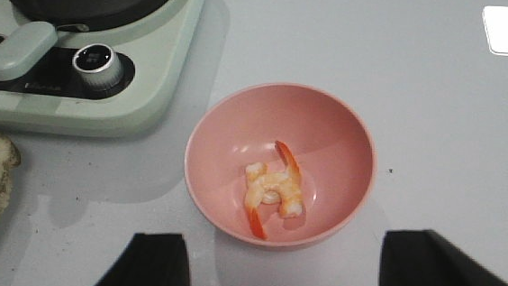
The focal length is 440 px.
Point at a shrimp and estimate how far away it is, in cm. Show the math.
Position in the image: (268, 187)
Edge pixels: (247, 191), (300, 188)
Apparent size = √((300 − 247)² + (191 − 188)²) = 53 px
True size ≈ 4.1 cm
Distance = focal length × true size / apparent size = 440 × 4.1 / 53 = 34.0 cm
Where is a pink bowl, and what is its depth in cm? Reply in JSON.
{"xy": [236, 134], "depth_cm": 35.6}
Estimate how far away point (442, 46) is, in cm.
45.2
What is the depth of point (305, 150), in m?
0.369
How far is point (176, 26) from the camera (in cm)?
38.8
